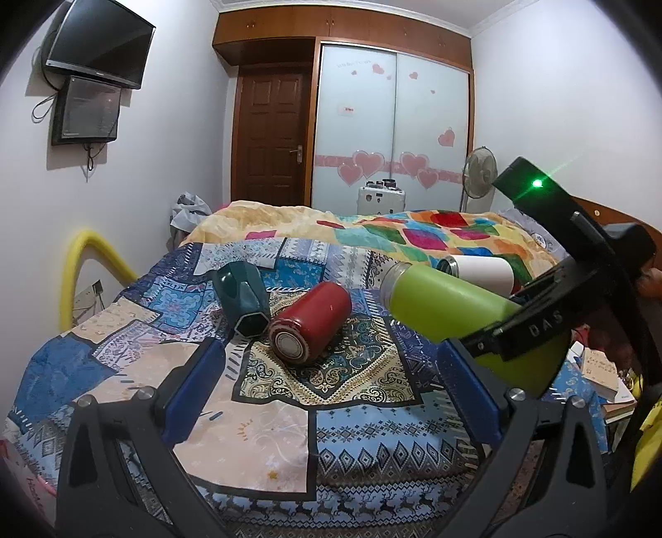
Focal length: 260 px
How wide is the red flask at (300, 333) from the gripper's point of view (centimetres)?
5.5 centimetres.

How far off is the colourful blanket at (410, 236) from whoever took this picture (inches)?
34.4 inches.

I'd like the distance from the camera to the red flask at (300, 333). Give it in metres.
0.232 metres.

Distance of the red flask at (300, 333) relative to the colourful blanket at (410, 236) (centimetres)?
73.1 centimetres.

